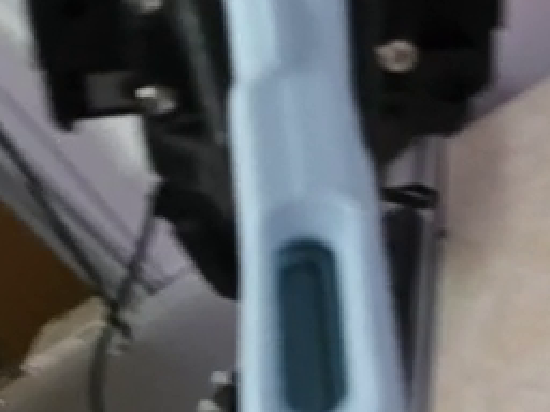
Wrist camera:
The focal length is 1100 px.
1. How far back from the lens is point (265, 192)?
I'd say 0.090 m.
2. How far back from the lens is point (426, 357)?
I'd say 0.552 m.
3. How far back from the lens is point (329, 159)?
I'd say 0.092 m.
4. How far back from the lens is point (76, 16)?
I'd say 0.227 m.
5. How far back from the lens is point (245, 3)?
I'd say 0.112 m.
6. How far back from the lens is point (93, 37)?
I'd say 0.229 m.
